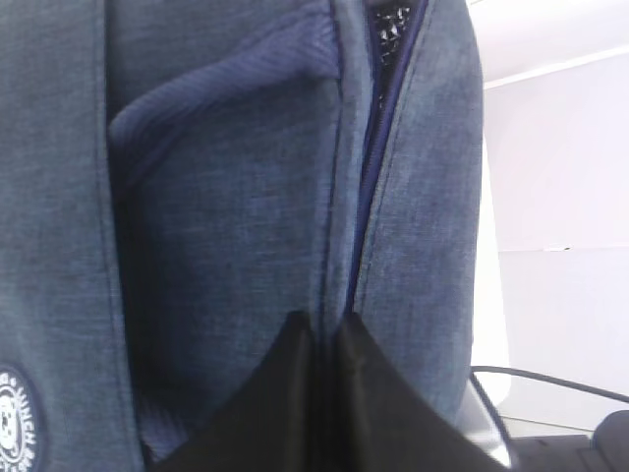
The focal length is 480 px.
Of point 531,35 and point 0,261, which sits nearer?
point 0,261

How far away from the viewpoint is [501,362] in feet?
2.258

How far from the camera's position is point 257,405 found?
0.078 metres

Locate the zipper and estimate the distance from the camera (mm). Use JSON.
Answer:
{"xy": [378, 147], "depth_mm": 105}

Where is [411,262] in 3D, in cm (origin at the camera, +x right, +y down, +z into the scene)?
(2.3, 1.0, 11.2)

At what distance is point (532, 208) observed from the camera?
3.051 ft

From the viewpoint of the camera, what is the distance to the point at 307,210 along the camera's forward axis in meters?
0.106

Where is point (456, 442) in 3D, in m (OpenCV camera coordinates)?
(0.020, 0.031, 0.069)

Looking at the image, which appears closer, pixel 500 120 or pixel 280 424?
pixel 280 424

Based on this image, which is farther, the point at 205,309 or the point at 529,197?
the point at 529,197

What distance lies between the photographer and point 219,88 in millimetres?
113

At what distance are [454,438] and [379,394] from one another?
0.57 inches

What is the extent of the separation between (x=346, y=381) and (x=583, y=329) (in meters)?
0.960

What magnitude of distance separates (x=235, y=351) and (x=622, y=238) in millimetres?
927

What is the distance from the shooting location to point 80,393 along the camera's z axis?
12.0 cm

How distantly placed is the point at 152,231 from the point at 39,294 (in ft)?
0.104

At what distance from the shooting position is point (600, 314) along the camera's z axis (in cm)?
87.9

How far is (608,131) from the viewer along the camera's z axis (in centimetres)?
84.8
